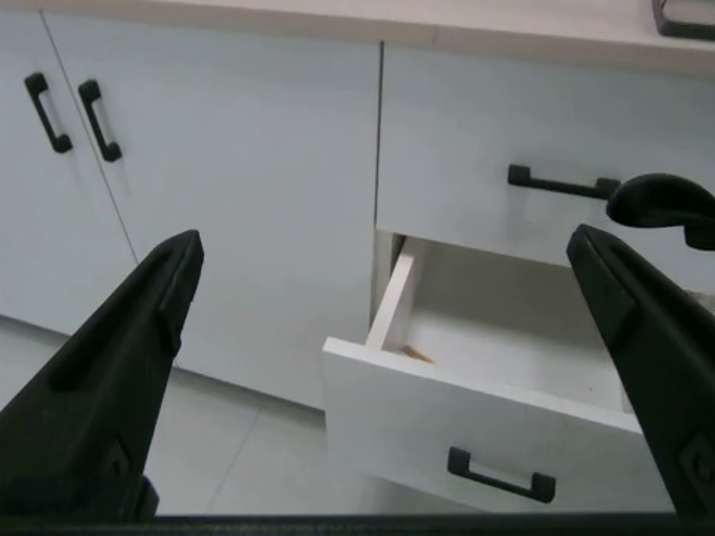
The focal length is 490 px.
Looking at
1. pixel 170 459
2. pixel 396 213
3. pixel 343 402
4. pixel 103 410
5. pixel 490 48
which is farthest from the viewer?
pixel 170 459

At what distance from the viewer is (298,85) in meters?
0.500

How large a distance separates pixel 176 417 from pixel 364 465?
53.3cm

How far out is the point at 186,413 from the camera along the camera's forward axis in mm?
956

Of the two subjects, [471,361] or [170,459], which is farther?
[170,459]

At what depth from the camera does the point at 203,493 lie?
85.9 cm

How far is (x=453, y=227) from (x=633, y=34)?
242mm

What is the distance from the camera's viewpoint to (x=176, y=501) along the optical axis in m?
0.850

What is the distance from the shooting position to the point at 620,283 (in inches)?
4.34

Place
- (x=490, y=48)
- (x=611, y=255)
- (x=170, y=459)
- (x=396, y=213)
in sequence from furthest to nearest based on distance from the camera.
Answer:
(x=170, y=459)
(x=396, y=213)
(x=490, y=48)
(x=611, y=255)

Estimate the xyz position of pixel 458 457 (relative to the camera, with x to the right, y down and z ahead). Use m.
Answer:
(0.100, 0.190, 0.487)

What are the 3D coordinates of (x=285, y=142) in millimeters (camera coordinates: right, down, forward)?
(-81, -140, 548)

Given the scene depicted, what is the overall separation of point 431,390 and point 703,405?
0.374 m

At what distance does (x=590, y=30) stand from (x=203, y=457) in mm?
879

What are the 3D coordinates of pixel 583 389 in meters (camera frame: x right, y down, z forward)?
(0.294, 0.159, 0.637)

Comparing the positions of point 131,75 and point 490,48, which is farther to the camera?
point 131,75

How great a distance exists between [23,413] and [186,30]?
0.511 m

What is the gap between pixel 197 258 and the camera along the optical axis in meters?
0.128

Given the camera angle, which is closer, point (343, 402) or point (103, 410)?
point (103, 410)

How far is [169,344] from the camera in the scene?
109mm

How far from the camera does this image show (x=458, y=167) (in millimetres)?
509

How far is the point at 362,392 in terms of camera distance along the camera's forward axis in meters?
0.476

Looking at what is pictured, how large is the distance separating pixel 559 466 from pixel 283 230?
408 mm
